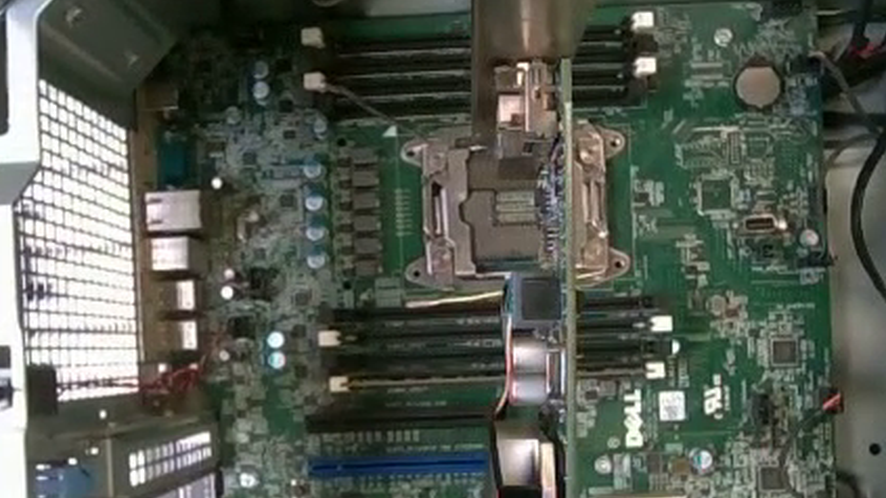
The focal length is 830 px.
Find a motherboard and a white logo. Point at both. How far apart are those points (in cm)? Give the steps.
Motherboard: pixel (348, 350), depth ≈ 37.4 cm
White logo: pixel (631, 398), depth ≈ 38.1 cm
Difference across the image ≈ 13.1 cm
Depth difference = 38.1 − 37.4 = 0.7 cm
Total distance = √(difference across the image² + depth difference²) = √(13.1² + 0.7²) = 13.1 cm
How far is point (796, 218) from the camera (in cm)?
37.8
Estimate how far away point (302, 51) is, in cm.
37.7
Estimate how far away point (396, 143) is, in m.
0.380
